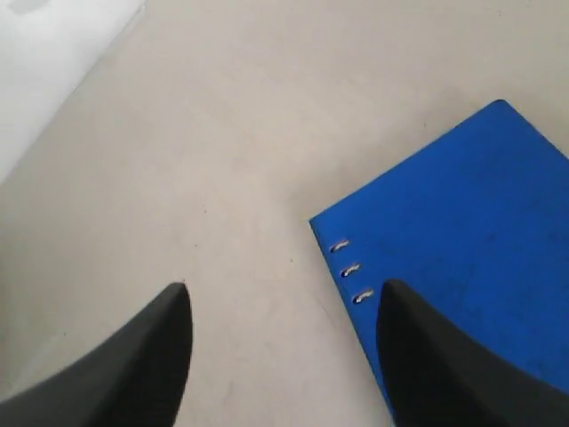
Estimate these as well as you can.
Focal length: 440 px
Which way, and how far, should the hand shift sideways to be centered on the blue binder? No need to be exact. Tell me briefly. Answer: 113 millimeters right, more or less.
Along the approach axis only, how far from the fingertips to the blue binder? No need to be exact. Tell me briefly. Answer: Looks like 143 millimeters.
